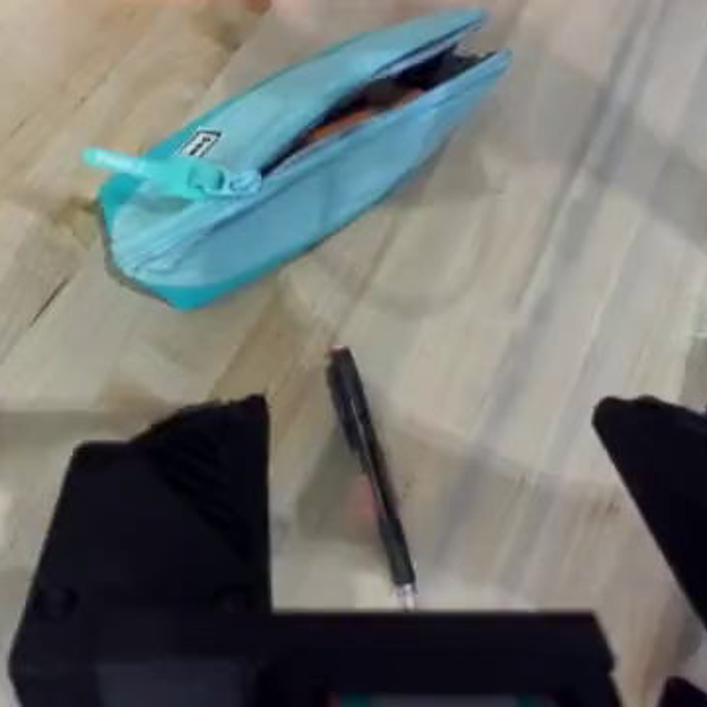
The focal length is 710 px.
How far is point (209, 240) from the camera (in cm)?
31.0
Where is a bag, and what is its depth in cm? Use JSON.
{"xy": [240, 193], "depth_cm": 28.8}
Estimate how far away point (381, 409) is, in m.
0.40
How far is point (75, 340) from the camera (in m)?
0.35
